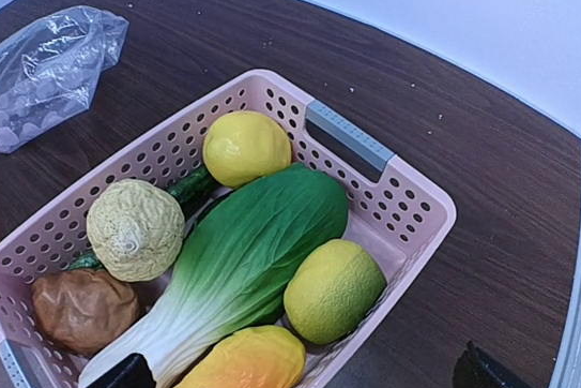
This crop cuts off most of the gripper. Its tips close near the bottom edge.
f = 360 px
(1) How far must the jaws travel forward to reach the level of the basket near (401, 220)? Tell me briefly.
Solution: The basket: 18.4 cm.
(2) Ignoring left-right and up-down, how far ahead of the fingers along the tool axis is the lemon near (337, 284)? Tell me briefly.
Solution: Approximately 11.1 cm.
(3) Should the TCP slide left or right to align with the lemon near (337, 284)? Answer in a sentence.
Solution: Pretty sure it's right.
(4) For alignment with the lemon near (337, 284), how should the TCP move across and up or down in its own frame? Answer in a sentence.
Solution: To line the gripper up with the lemon near (337, 284) in its own frame, it should move 2.2 cm to the right and 5.6 cm down.
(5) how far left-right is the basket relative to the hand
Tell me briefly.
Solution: For the basket: 8.0 cm to the right.
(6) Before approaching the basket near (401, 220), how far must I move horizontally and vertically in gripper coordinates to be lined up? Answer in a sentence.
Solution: To center the basket near (401, 220) on the tool axis, the gripper moves 8.0 cm to the right and 5.3 cm down.
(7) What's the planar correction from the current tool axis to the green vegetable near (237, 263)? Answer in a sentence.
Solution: Move the gripper 4.2 cm to the left and 5.2 cm down.
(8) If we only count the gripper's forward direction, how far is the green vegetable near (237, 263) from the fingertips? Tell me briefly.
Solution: Something like 12.6 cm.
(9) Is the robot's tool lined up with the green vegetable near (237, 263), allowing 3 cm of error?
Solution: no
